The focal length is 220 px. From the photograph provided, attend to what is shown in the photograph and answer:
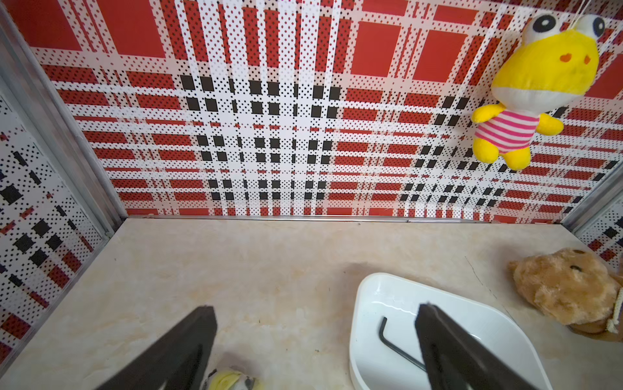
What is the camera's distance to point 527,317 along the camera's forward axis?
0.399m

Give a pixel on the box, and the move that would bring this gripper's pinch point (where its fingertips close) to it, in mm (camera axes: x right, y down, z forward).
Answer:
(388, 296), offset (131, 120, 287)

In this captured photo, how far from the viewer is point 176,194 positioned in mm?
501

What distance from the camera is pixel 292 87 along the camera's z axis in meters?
0.386

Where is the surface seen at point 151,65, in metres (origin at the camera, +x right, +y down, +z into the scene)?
(-0.257, -0.188, 0.344)

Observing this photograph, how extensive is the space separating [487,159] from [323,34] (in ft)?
1.172

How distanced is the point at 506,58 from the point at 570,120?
23.9 centimetres

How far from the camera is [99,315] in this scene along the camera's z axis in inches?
13.19

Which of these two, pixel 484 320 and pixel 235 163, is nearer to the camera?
pixel 484 320

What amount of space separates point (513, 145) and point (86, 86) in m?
0.728

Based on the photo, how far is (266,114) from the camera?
411mm

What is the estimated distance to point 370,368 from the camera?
0.318 m

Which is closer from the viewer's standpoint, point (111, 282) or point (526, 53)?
point (526, 53)

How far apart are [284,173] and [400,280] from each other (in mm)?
308

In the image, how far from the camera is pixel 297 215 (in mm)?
582

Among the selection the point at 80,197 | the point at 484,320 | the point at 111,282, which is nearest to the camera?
the point at 484,320

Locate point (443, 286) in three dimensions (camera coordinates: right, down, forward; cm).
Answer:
(25.6, 17.3, 43.0)

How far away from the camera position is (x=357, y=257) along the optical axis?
0.463 m
